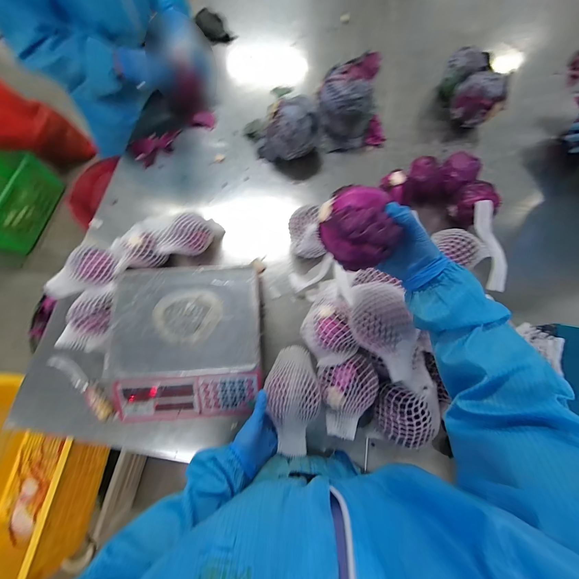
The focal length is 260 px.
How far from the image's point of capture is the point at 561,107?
868 mm

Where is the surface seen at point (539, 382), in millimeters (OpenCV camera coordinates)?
(277, 103, 285)

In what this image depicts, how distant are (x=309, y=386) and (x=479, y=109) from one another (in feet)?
3.059

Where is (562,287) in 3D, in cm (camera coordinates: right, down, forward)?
(84.1, -0.6, 79.2)

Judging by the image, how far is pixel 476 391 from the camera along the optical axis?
1.008 ft

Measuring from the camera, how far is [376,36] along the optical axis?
1.019m

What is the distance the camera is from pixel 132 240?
595mm

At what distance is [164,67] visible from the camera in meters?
0.835

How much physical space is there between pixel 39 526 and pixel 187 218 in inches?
36.34

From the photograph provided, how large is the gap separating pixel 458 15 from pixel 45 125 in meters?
2.401

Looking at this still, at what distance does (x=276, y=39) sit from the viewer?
1.048 meters

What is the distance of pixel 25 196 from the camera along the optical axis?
157.6 centimetres

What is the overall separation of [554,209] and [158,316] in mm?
1238

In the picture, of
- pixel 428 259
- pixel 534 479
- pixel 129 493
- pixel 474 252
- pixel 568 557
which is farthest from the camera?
pixel 129 493

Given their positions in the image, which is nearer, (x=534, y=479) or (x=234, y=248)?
(x=534, y=479)

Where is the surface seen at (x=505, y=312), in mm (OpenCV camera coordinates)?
(273, 29, 325)

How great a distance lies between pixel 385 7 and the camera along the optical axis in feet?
3.511

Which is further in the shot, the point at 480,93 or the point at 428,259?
the point at 480,93

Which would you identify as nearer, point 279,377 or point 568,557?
point 568,557

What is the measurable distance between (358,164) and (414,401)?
656 mm

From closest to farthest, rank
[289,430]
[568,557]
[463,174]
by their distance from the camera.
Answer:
[568,557] < [289,430] < [463,174]

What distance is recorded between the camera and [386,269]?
38.0cm

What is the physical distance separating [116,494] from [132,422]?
0.778 meters
